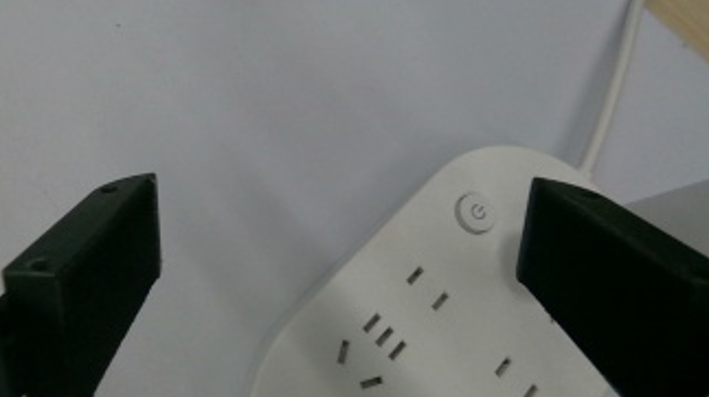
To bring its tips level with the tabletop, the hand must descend 10 cm.
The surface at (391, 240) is 3 cm above the tabletop.
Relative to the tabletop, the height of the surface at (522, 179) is 3 cm.
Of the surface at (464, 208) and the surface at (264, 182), the surface at (464, 208) is higher.
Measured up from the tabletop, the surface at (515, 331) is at 3 cm.
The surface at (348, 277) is 3 cm above the tabletop.
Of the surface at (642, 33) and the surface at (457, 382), the surface at (642, 33) is lower.
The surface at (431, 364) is 3 cm above the tabletop.
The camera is 20 cm above the tabletop.
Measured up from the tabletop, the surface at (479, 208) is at 3 cm.
